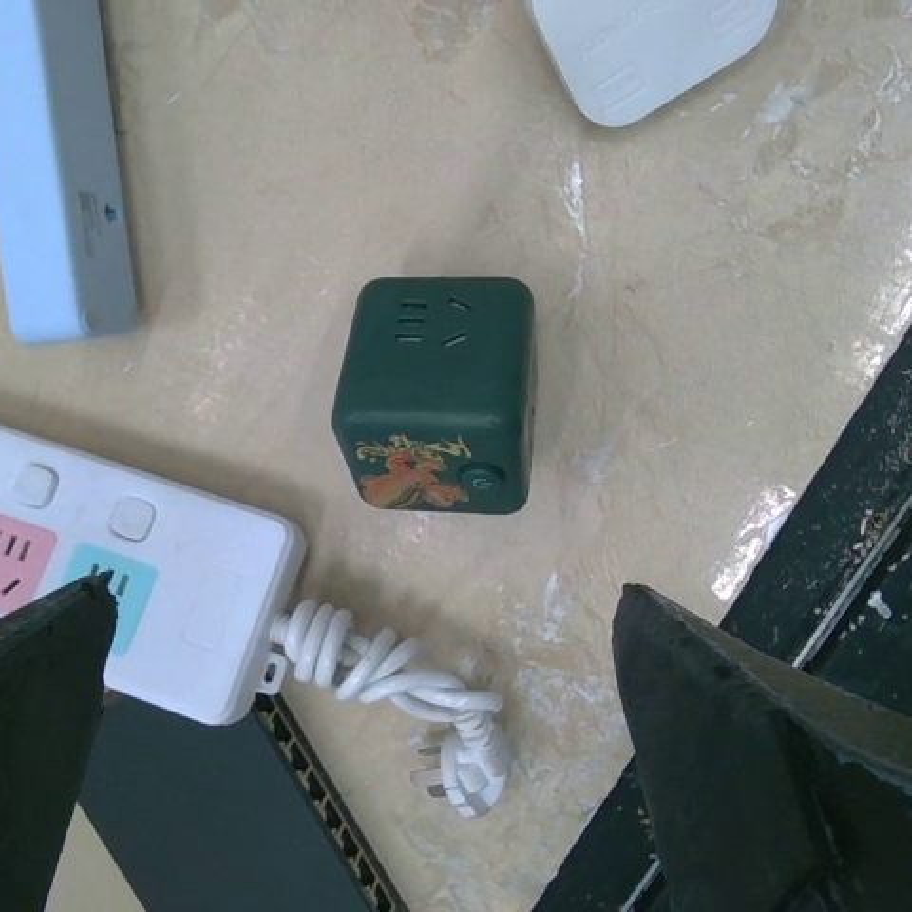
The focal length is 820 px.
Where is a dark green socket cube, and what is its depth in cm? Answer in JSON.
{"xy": [437, 375], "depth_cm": 23.6}
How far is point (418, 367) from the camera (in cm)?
23.9
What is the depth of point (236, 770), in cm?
33.3
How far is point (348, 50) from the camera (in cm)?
28.6
